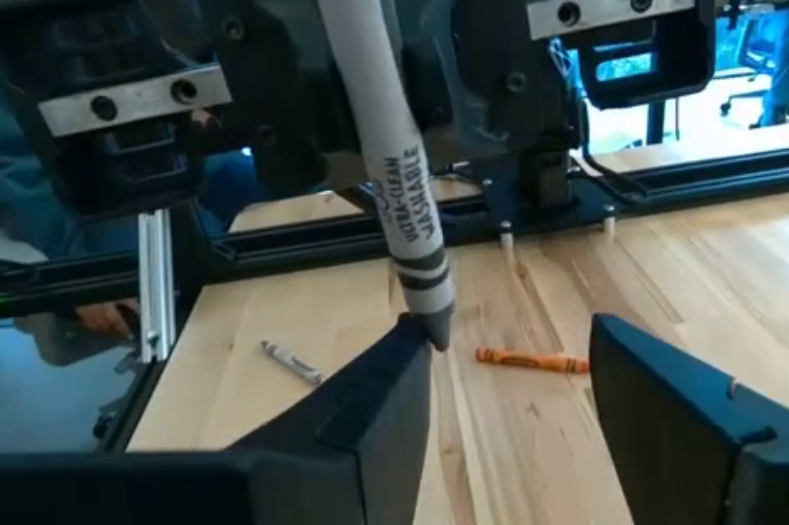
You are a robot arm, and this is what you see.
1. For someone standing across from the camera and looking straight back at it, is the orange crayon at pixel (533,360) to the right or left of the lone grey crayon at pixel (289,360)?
left
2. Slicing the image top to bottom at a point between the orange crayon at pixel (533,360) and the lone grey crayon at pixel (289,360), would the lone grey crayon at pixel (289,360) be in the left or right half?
left
